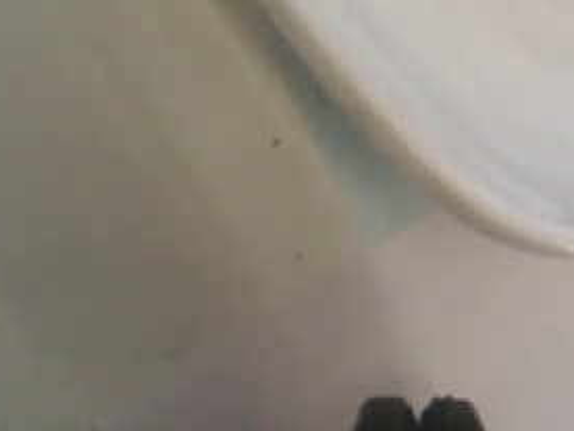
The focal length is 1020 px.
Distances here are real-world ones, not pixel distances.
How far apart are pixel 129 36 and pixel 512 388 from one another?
0.229 ft

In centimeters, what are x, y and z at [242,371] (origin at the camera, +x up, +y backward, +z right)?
(-1.8, -12.2, -0.5)

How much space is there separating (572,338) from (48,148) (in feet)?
0.264

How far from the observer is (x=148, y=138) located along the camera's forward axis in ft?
0.409

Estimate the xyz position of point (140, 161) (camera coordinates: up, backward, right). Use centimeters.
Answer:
(0.6, -12.3, -1.7)

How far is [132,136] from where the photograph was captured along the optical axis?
124 mm

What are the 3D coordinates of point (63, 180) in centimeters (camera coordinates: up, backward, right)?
(0.4, -11.8, -2.5)

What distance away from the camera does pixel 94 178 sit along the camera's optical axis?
120mm

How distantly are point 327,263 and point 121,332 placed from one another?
0.095ft

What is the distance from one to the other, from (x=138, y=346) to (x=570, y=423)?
0.066 metres

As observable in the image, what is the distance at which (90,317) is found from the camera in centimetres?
11.5

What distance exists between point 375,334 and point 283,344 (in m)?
0.014

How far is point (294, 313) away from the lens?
0.419 feet

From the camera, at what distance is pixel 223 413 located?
0.119 metres

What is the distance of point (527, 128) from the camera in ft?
0.437

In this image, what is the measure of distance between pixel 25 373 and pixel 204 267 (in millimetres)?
24

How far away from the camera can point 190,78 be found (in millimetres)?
130

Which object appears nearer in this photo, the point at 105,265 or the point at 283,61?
the point at 105,265

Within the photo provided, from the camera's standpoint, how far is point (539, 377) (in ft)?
0.474
